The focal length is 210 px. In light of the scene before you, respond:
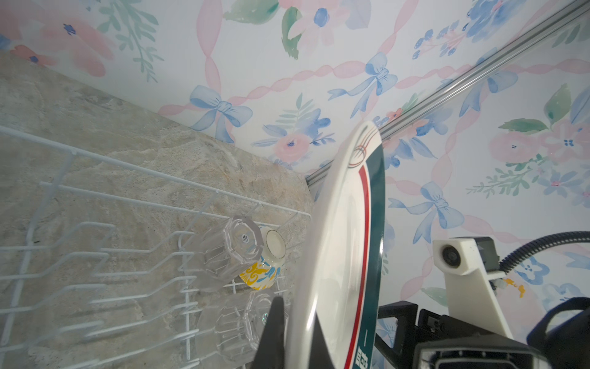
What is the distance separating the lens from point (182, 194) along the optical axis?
371mm

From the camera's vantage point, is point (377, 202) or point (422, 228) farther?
point (422, 228)

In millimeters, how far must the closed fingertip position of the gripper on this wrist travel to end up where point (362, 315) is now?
140

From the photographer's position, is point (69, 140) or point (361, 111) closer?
point (69, 140)

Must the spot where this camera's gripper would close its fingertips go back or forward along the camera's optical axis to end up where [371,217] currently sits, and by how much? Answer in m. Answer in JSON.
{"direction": "forward", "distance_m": 0.113}

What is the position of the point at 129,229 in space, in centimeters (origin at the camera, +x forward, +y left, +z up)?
(28.1, 22.0, -5.1)

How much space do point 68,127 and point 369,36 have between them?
544 millimetres

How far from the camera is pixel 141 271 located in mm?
270

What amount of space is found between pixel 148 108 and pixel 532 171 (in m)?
0.920

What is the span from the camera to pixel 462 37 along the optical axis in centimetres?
51.4

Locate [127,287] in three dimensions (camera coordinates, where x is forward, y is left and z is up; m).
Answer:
(0.251, 0.199, -0.111)

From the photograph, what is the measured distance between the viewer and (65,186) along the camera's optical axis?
0.244 m

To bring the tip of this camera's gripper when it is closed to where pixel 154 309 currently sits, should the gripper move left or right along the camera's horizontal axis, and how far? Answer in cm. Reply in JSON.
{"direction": "left", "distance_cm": 17.3}

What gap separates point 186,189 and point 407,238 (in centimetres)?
66.0

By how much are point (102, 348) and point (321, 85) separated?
560 mm

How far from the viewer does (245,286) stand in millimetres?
373

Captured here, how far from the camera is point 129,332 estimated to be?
0.235 m

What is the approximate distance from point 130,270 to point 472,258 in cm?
38.3

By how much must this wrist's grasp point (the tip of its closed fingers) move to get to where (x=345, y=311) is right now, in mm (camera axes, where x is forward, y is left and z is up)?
(93, -51, -53)

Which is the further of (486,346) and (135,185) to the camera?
(135,185)

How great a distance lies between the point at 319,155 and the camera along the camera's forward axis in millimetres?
782

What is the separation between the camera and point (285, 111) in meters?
0.541

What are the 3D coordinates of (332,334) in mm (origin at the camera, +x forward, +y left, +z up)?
(168, -35, -111)

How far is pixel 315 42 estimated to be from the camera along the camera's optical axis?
0.411 m

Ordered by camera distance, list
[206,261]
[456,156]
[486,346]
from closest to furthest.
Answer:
[486,346]
[206,261]
[456,156]

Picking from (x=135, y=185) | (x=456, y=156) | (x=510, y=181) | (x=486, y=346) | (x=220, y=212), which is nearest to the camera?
(x=486, y=346)

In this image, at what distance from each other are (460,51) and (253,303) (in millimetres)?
752
